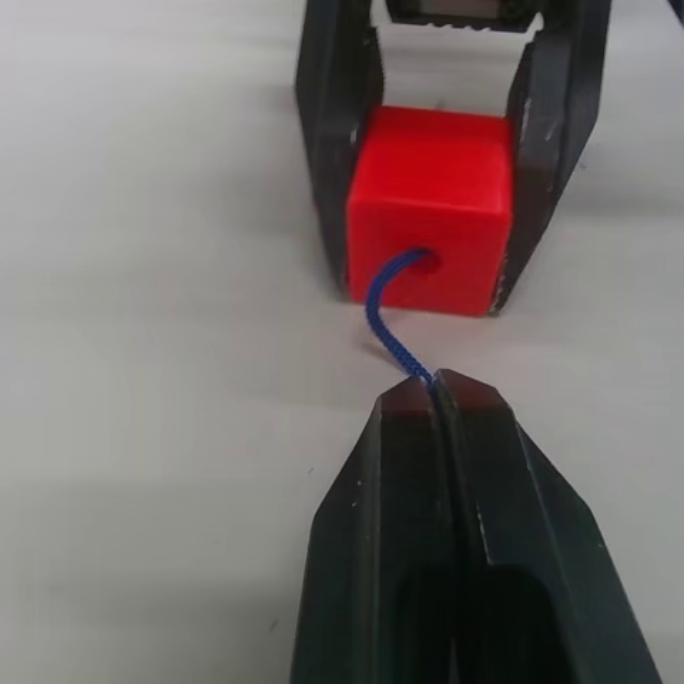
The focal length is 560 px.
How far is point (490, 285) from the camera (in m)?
0.110
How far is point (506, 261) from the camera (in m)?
0.108
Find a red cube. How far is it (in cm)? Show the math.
Position in the image: (431, 185)
Endpoints: (348, 200), (510, 219)
Size in pixels = √((510 − 348)² + (219 − 200)²) = 163 px
Real size ≈ 3.0 cm
Distance from the camera = focal length × real size / size in pixels = 560 × 3.0 / 163 = 10.3 cm
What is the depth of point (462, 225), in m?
0.103
